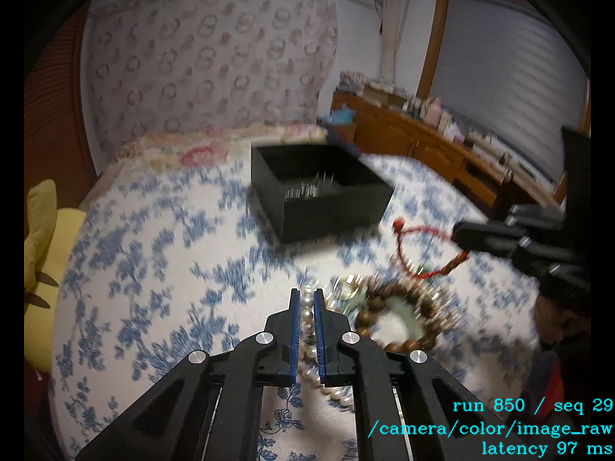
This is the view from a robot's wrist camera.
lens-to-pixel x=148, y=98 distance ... 116.3 centimeters
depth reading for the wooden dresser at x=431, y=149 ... 120.6 centimeters
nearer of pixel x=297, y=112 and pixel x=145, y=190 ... Pixel x=145, y=190
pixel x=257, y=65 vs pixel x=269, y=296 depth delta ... 125.0 centimeters
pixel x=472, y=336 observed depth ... 15.9 centimeters
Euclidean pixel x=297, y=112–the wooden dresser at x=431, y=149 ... 135.4 centimeters
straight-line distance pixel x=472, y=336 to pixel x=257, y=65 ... 216.5 centimeters
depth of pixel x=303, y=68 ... 157.8 centimeters
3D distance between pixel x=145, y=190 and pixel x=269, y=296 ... 24.7 centimeters
